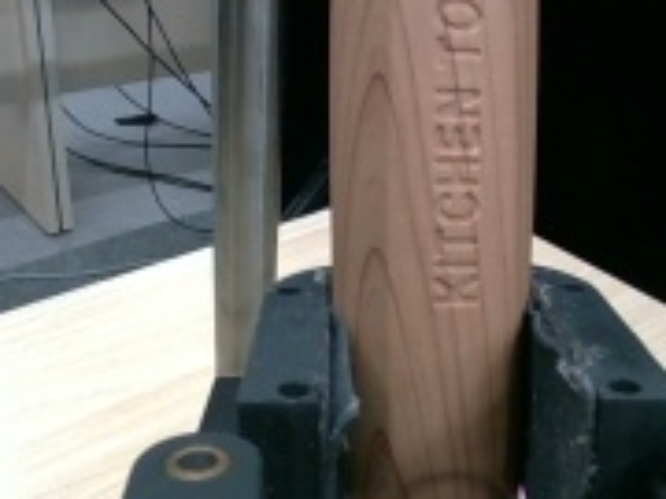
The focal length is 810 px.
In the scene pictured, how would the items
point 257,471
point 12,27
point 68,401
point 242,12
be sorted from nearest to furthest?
1. point 257,471
2. point 242,12
3. point 68,401
4. point 12,27

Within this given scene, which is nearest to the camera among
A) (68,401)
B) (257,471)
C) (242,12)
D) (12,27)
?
(257,471)

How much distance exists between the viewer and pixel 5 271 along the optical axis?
169.6cm

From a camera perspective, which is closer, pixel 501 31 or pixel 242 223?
pixel 501 31

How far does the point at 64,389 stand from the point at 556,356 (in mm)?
420

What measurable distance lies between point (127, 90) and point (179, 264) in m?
1.966

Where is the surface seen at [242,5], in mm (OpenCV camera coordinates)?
(-22, -60, 201)

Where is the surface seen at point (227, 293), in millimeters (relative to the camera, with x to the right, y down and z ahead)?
(-31, 13, 238)

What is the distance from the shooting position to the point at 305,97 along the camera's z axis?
1464 millimetres

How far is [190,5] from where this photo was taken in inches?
67.17

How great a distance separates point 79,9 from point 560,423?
65.70 inches

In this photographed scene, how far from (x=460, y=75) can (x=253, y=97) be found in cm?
12.8

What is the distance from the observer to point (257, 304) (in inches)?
9.44

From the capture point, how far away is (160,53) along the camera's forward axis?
1.717m

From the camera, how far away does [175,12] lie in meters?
1.696

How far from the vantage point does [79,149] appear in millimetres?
2180

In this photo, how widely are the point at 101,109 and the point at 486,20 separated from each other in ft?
7.962

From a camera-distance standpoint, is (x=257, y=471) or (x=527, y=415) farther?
(x=527, y=415)

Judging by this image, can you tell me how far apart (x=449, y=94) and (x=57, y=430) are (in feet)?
1.299

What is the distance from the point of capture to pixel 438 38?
0.286 ft

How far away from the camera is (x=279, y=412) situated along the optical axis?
0.077m

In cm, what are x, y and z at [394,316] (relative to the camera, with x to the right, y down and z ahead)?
(0.7, 0.8, 9.1)

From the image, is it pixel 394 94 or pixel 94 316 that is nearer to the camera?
pixel 394 94
